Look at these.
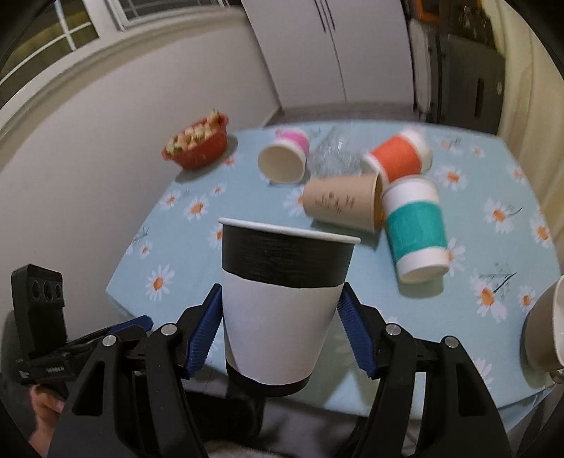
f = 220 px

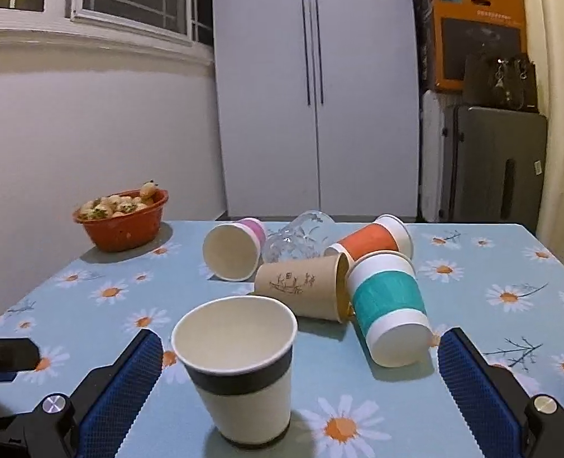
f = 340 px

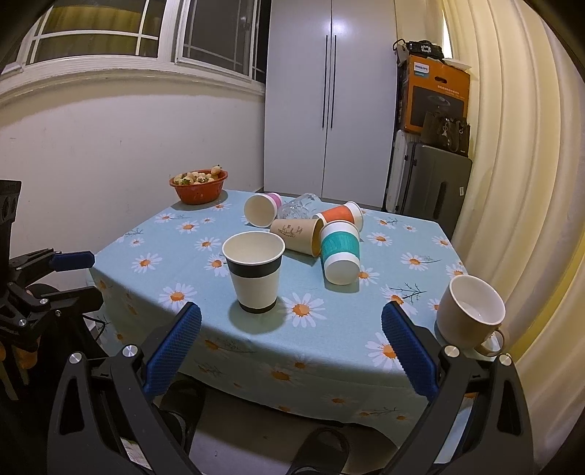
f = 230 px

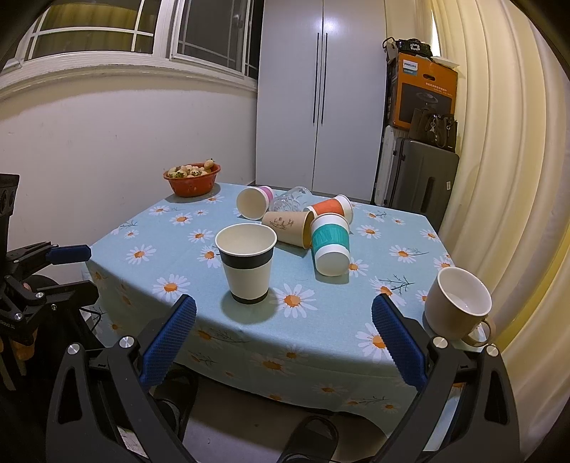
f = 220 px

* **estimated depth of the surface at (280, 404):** 0.48m
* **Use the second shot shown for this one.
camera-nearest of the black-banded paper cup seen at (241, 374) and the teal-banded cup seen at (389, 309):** The black-banded paper cup
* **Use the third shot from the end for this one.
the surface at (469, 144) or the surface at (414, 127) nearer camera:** The surface at (469, 144)
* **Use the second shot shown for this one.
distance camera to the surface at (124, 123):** 1.03m
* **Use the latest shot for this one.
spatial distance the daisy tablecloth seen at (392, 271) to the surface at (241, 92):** 1.56m
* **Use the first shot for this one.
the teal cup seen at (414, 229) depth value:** 0.17m
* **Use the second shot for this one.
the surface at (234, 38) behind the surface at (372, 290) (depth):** 1.26m
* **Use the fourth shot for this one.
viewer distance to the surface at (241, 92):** 1.33m
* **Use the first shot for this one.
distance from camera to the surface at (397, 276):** 0.20m
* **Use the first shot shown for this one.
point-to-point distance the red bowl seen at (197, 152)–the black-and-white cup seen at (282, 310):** 0.43m
